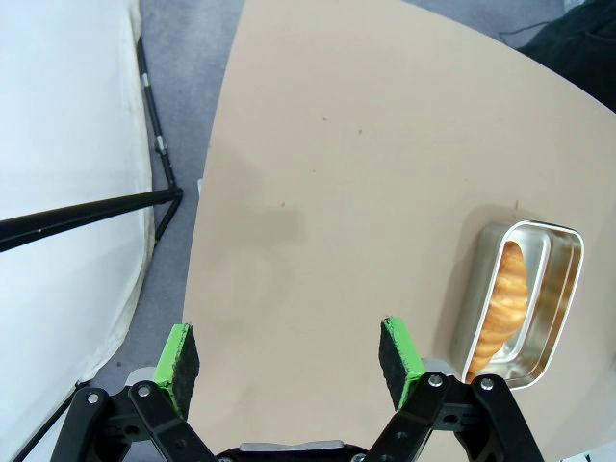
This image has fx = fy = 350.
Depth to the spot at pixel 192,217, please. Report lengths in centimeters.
around 116.2 cm
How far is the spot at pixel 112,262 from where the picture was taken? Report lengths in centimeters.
around 95.7 cm
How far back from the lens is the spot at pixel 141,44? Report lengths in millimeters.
around 1021 mm
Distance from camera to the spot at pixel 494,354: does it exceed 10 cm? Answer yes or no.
yes
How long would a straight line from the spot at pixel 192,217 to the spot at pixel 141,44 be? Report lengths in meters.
around 0.663 m
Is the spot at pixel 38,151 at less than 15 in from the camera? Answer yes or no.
no
